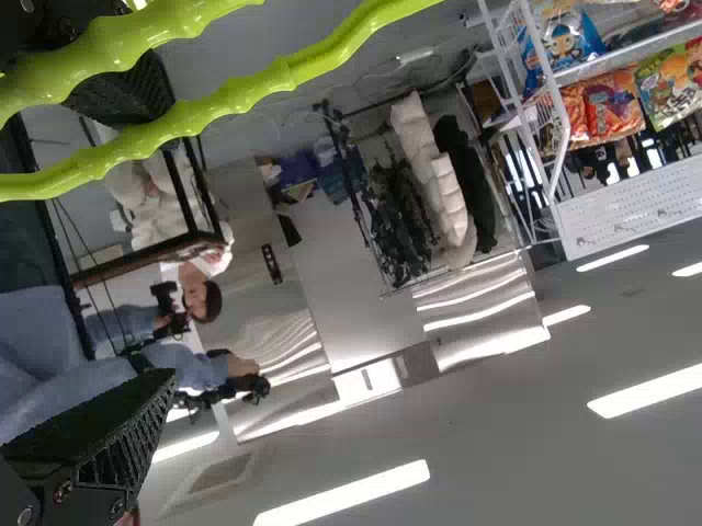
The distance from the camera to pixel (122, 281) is 171 cm.
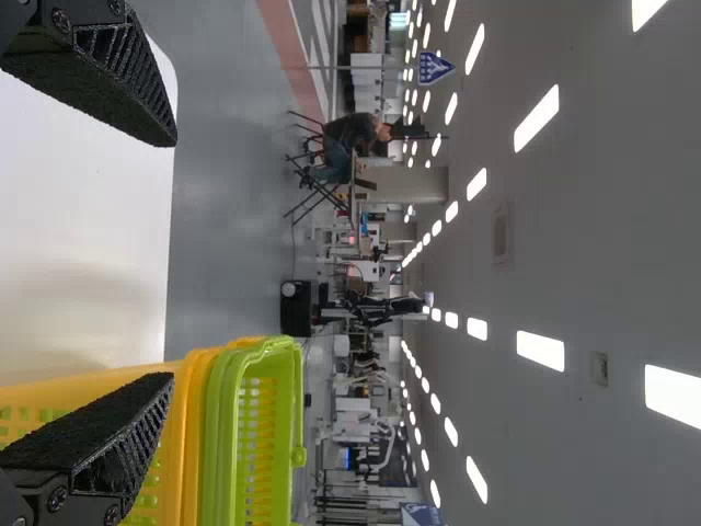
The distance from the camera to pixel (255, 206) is 358 cm.
